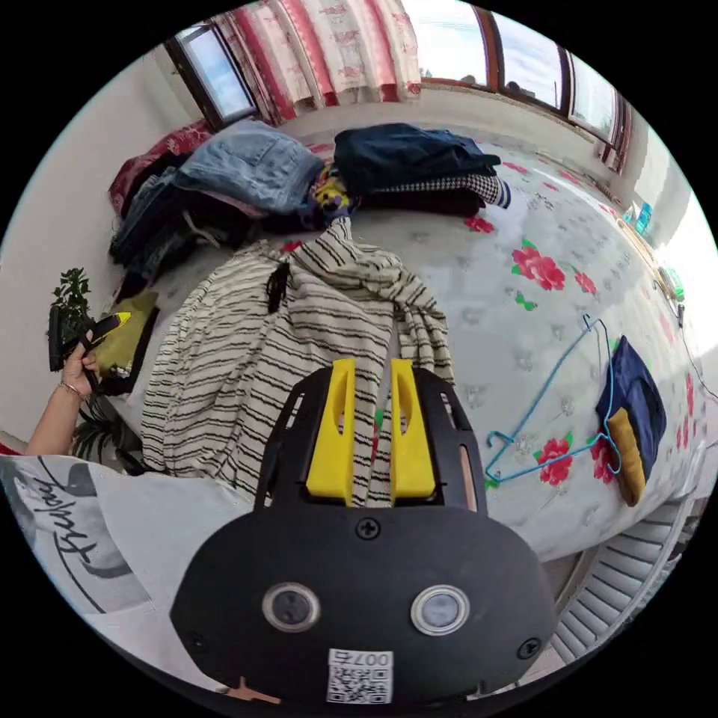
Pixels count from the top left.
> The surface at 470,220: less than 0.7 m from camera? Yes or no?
yes
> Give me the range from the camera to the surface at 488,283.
0.323 m
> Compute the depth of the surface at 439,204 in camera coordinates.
0.384 m
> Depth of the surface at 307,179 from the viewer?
0.402 m
